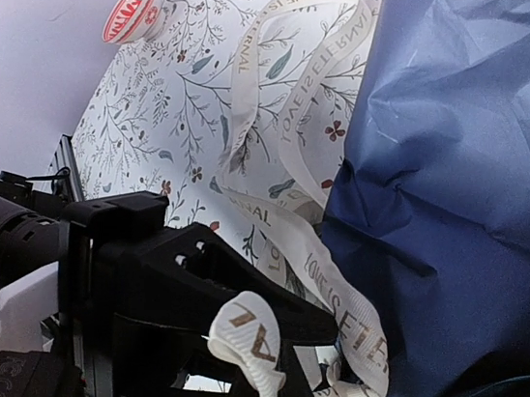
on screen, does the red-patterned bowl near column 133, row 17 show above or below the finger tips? above
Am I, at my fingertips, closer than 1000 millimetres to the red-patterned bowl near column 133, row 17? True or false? true
